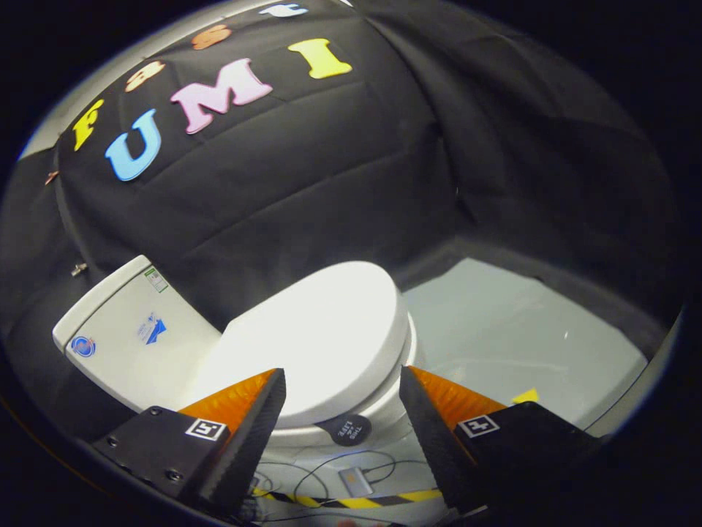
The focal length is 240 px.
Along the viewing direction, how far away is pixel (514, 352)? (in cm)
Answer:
50.2 cm or so.
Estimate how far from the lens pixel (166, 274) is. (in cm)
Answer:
Somewhere near 83.7 cm.
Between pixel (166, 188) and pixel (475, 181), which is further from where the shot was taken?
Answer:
That would be pixel (475, 181).
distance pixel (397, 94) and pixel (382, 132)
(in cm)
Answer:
The distance is about 24.4 cm.
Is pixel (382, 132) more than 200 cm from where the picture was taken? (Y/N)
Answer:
N
